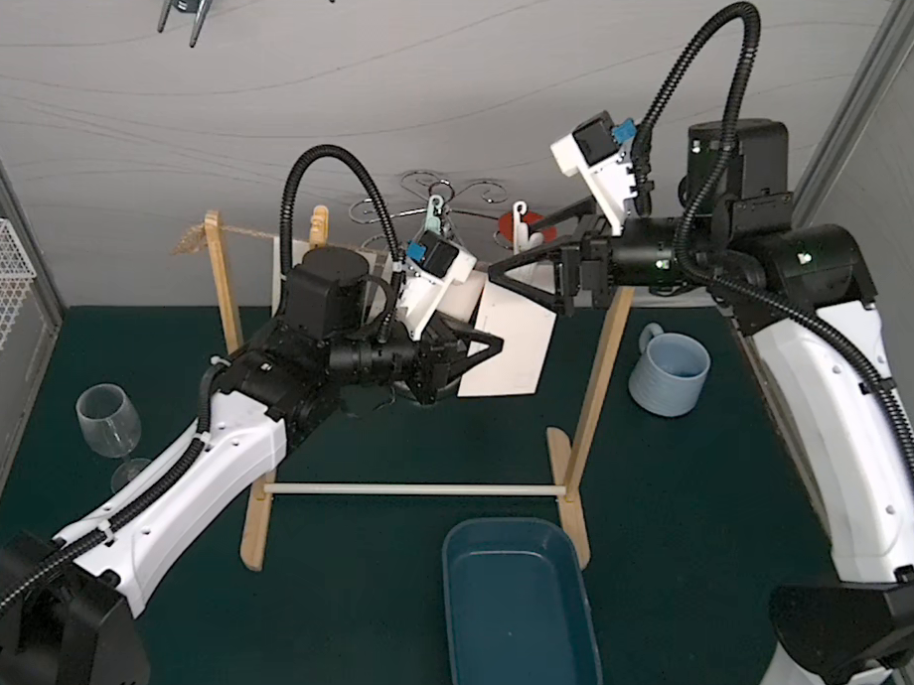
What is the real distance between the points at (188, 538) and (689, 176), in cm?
45.8
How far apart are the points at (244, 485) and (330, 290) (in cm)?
16.7
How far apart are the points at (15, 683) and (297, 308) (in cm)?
33.2
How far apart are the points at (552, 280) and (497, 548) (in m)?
0.46
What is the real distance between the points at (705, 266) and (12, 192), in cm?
96.0
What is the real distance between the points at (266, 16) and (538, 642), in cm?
82.6
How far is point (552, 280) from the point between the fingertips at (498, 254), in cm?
8.7
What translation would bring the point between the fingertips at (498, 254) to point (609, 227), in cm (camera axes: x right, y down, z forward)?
7.7, -0.8, -7.8
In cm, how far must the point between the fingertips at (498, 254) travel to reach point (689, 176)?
17.6
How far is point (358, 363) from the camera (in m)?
0.65
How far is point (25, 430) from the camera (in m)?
1.06
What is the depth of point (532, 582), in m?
0.92
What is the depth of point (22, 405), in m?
1.15
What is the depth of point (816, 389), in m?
0.48
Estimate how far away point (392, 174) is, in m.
1.03
